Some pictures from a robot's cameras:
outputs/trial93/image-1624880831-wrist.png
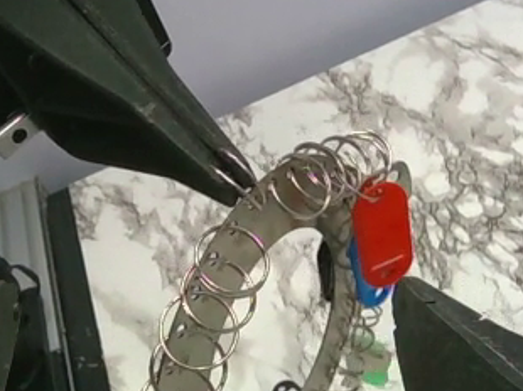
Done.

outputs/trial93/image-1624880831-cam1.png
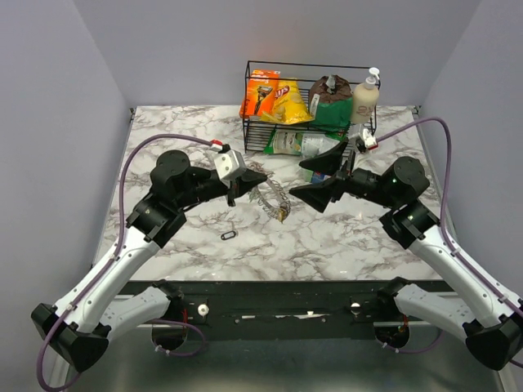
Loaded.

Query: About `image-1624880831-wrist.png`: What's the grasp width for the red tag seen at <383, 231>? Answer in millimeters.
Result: 17
